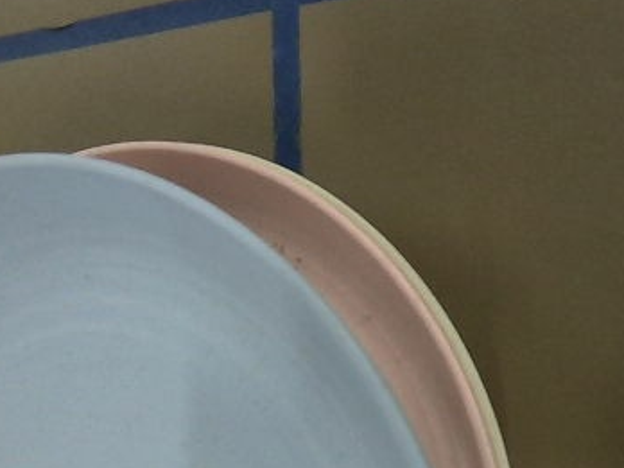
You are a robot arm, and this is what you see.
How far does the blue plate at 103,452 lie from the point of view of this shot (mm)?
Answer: 205 millimetres.
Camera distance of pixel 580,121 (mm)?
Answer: 221 millimetres.
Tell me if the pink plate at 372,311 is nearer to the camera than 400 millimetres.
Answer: Yep.
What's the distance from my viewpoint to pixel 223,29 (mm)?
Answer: 281 millimetres.
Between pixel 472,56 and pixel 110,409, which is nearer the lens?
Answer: Pixel 110,409.
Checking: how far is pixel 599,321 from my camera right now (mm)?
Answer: 214 millimetres.
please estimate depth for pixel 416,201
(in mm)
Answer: 242 millimetres.
